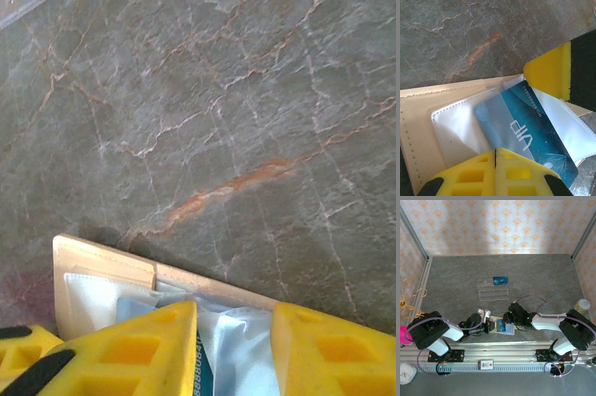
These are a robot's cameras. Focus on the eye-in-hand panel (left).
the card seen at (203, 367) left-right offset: 1 cm to the left.
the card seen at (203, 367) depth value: 10 cm.
